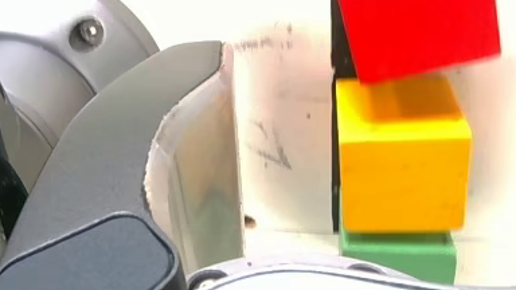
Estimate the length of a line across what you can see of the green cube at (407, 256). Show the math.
Actual size ≈ 3.9 cm
Endpoints: (343, 254), (456, 259)
Size in the image = √((456 - 343)² + (259 - 254)²) = 113 px
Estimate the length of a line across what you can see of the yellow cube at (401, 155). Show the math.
Actual size ≈ 4.0 cm
Endpoints: (340, 158), (469, 152)
Size in the image = √((469 - 340)² + (158 - 152)²) = 129 px
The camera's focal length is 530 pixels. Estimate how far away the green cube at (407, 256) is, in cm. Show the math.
Distance from the camera = focal length · actual size / size in the image = 530 · 3.9 / 113 = 18.3 cm
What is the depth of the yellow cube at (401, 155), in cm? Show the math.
Distance from the camera = focal length · actual size / size in the image = 530 · 4.0 / 129 = 16.4 cm
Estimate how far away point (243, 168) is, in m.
0.228
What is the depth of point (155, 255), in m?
0.068
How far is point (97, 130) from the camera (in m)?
0.089
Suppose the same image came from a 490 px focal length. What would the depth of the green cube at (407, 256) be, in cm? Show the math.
Distance from the camera = focal length · actual size / size in the image = 490 · 3.9 / 113 = 16.9 cm
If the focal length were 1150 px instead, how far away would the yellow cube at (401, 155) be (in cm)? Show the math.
Distance from the camera = focal length · actual size / size in the image = 1150 · 4.0 / 129 = 35.7 cm
